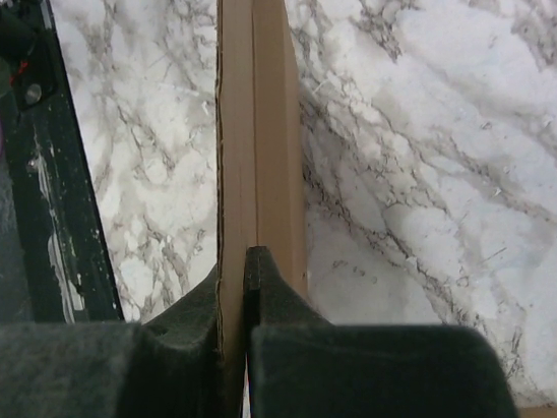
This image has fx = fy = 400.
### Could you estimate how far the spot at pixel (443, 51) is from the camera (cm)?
Close to 37.3 centimetres.

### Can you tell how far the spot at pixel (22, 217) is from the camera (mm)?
The depth is 521 millimetres.

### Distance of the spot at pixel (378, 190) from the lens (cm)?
Roughly 37.4 centimetres from the viewpoint.

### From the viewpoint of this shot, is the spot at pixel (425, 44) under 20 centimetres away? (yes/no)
No

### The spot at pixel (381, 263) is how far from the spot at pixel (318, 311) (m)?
About 0.073 metres, straight-line.

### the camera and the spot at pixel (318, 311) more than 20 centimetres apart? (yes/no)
Yes

